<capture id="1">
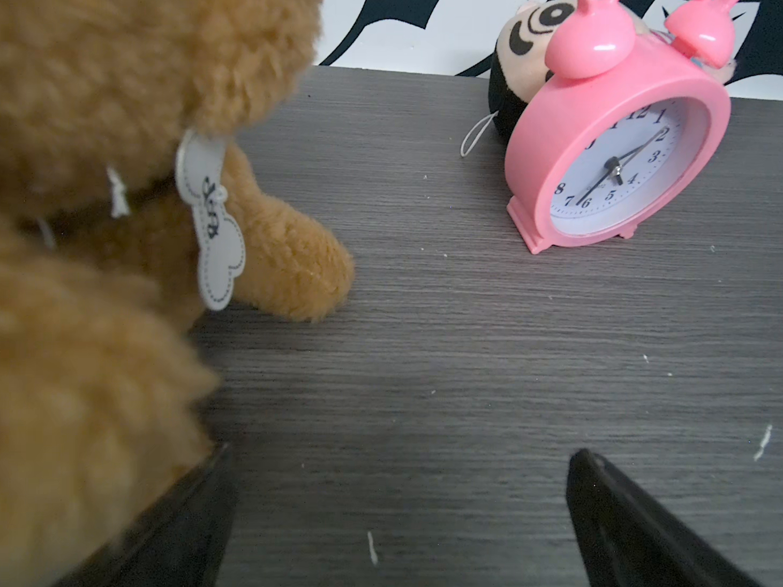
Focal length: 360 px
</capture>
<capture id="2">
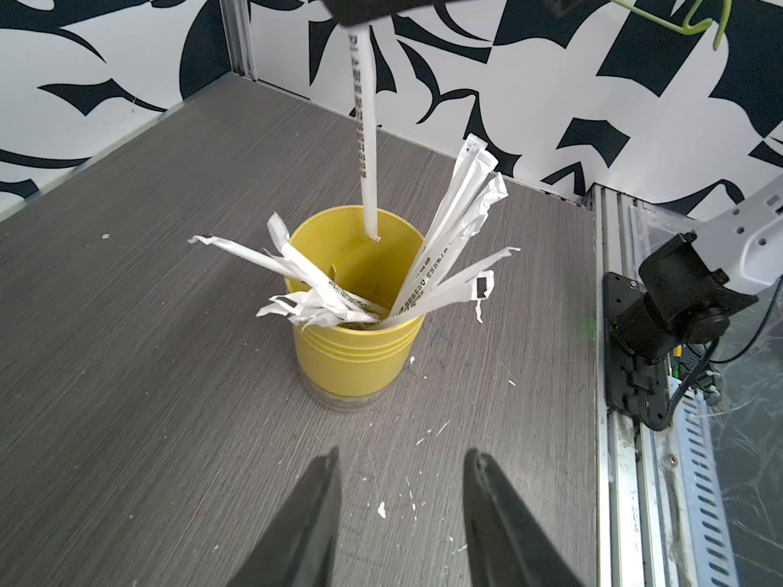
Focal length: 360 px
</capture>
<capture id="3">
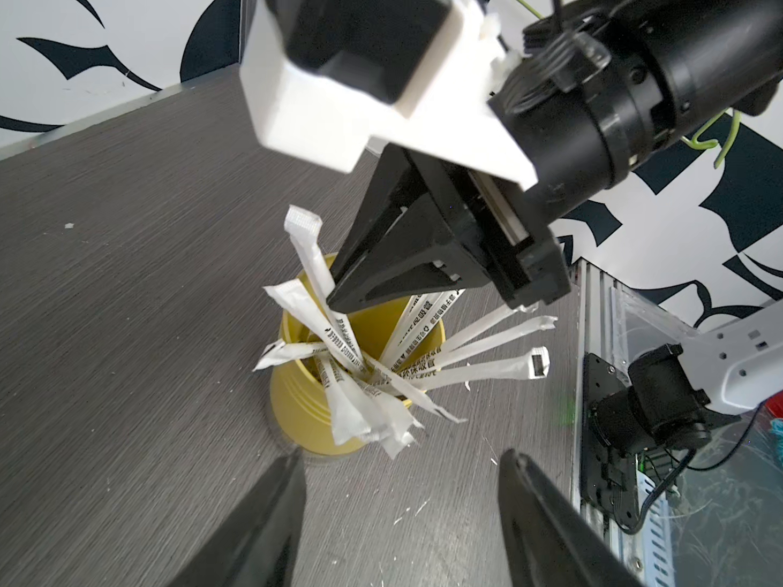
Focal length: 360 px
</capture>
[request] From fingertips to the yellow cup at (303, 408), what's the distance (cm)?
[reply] 16.2
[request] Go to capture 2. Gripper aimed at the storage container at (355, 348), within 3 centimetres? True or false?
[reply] False
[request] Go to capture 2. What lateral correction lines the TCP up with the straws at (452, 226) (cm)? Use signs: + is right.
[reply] +3.9
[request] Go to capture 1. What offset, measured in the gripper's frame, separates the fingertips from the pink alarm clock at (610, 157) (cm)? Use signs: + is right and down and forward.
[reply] (+11.1, -5.3, +12.8)
